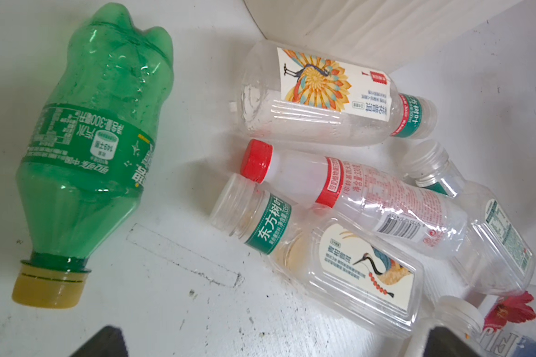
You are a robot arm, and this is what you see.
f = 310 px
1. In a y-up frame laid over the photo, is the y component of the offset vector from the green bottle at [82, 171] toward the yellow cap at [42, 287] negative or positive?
negative
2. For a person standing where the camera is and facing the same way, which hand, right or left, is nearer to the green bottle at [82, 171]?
left
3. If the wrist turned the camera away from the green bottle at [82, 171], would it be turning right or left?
right
